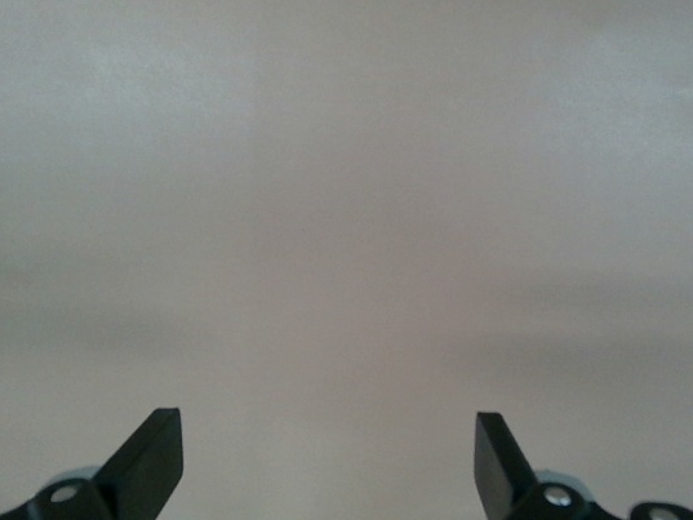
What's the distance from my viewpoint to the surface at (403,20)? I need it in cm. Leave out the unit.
51.0
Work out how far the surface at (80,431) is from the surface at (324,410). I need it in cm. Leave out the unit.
30.2
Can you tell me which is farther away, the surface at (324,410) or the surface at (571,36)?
surface at (324,410)
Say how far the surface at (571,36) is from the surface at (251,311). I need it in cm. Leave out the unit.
46.0
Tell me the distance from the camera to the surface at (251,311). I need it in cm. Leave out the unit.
58.4
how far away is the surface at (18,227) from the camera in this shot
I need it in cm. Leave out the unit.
58.1
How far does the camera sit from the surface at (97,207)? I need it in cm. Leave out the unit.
57.1
